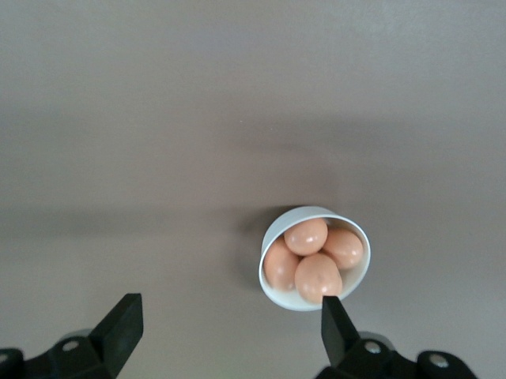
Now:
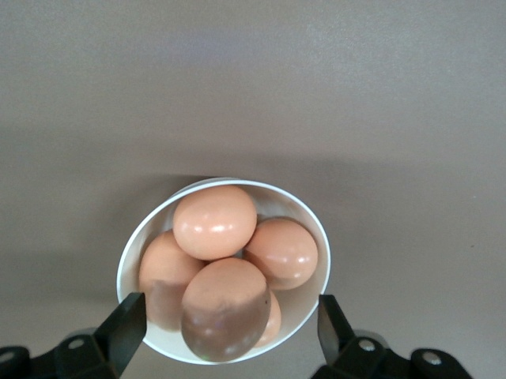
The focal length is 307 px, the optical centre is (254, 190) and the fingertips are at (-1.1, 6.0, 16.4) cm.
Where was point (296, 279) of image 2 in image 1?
[351, 263]
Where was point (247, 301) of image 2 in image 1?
[329, 275]
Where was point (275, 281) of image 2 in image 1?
[340, 264]
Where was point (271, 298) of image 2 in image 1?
[337, 273]
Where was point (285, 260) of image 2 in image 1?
[344, 254]
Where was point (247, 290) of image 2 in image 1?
[328, 270]
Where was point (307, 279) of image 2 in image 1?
[357, 262]
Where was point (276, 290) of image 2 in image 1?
[340, 269]
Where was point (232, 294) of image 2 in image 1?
[321, 273]
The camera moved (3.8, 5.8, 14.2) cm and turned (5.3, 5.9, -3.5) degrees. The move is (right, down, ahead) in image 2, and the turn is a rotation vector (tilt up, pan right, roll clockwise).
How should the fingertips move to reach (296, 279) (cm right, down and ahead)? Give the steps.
Same point in image 1: (351, 263)
Lens distortion: small
With the camera's turn undone = (351, 263) rotated by (-5.3, -5.9, 3.5) degrees = (314, 296)
Disparity in x = 314 - 296 = 18 px
Pixels from centre = 314 - 254 = 60 px
Depth = (focal length * move right - pixels from centre * move ahead) / disparity = (307 * 3.8 - 60 * 14.2) / 18 = (1166.6 - 852) / 18 = 314.6 / 18 = 17.5 cm
Right of the camera = (x - centre x) * depth / focal length = (296 - 254) * 17.5 / 307 = 2.4 cm
Down from the camera = (y - centre y) * depth / focal length = (279 - 190) * 17.5 / 307 = 5.1 cm
From the fingertips = (right, down, depth) - fingertips = (2.4, 5.1, 17.5) - (-1.1, 6.0, 16.4) = (3.5, -0.9, 1.1) cm
Between the fingers? maybe
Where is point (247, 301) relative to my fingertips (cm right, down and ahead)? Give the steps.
Same point in image 1: (329, 275)
Lens distortion: small
With the camera's turn undone = (329, 275) rotated by (-5.3, -5.9, 3.5) degrees = (292, 308)
Disparity in x = 292 - 247 = 45 px
Pixels from centre = 292 - 254 = 38 px
Depth = (focal length * move right - pixels from centre * move ahead) / disparity = (307 * 3.8 - 38 * 14.2) / 45 = (1166.6 - 539.6) / 45 = 627 / 45 = 13.9 cm
Right of the camera = (x - centre x) * depth / focal length = (247 - 254) * 13.9 / 307 = -0.3 cm
Down from the camera = (y - centre y) * depth / focal length = (301 - 190) * 13.9 / 307 = 5.0 cm
From the fingertips = (right, down, depth) - fingertips = (-0.3, 5.0, 13.9) - (-1.1, 6.0, 16.4) = (0.8, -1.0, -2.5) cm
Between the fingers? maybe
